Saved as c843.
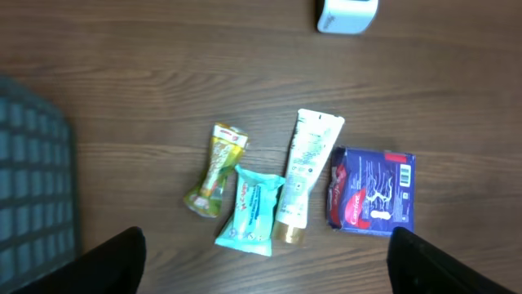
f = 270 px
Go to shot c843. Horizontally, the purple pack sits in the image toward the right.
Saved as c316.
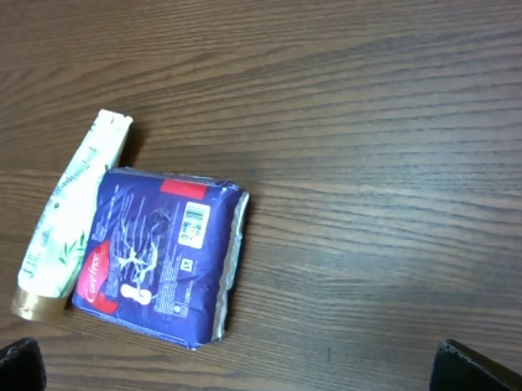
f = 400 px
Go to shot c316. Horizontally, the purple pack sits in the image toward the left.
